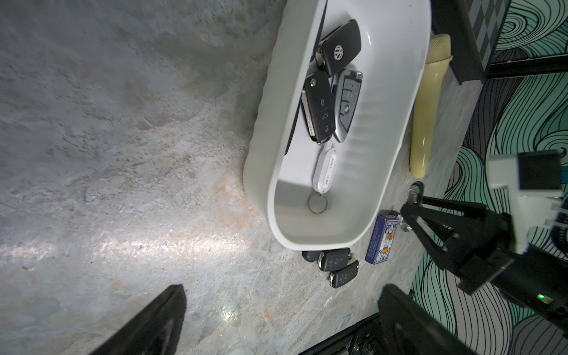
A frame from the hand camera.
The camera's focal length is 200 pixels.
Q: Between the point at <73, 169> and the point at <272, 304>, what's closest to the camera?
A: the point at <73, 169>
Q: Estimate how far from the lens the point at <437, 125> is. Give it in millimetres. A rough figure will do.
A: 463 mm
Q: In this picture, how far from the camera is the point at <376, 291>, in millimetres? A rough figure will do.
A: 477 mm
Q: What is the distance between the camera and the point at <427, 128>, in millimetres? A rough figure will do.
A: 362 mm
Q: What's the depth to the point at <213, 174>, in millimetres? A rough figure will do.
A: 171 mm
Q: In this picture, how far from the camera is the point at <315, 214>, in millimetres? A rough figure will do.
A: 248 mm
